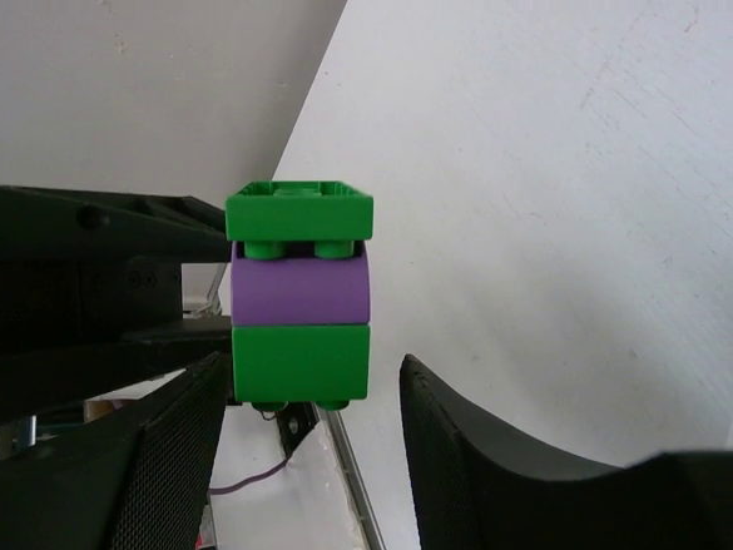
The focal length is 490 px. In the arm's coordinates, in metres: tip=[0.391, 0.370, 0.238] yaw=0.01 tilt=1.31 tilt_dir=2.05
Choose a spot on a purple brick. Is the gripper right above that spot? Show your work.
Purple brick: at (290, 291)
Spot straight below the gripper: (675, 373)
Offset right in the image ≈ 0.035 m (measured parallel to the ground, though from here the point appears left of the landing spot)
Offset up in the image ≈ 0.014 m
Image right, in the arm's axes = (cos(yaw), sin(yaw)) = (cos(0.01), sin(0.01)) = (1.000, 0.010)
Image up, in the arm's axes = (-sin(yaw), cos(yaw)) = (-0.010, 1.000)
Move = offset right × image right + offset up × image up = 0.035 × (1.000, 0.010) + 0.014 × (-0.010, 1.000) = (0.035, 0.014) m
Goal = tip + move = (0.391, 0.370) + (0.035, 0.014) = (0.426, 0.384) m
Length of the move = √(0.035² + 0.014²) = 0.038 m
Lined up (within 0.02 m)? 0.038 ≥ 0.02, so no
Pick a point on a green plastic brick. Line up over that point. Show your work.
Green plastic brick: at (290, 363)
Spot straight below the gripper: (675, 373)
Offset right in the image ≈ 0.029 m (measured parallel to the ground, though from here the point appears left of the landing spot)
Offset up in the image ≈ -0.002 m
Image right, in the arm's axes = (cos(yaw), sin(yaw)) = (cos(0.01), sin(0.01)) = (1.000, 0.010)
Image up, in the arm's axes = (-sin(yaw), cos(yaw)) = (-0.010, 1.000)
Move = offset right × image right + offset up × image up = 0.029 × (1.000, 0.010) + (-0.002) × (-0.010, 1.000) = (0.029, -0.002) m
Goal = tip + move = (0.391, 0.370) + (0.029, -0.002) = (0.420, 0.368) m
Length of the move = √(0.029² + (-0.002)²) = 0.029 m
Lined up to begin with (within 0.02 m)? 0.029 ≥ 0.02, so no
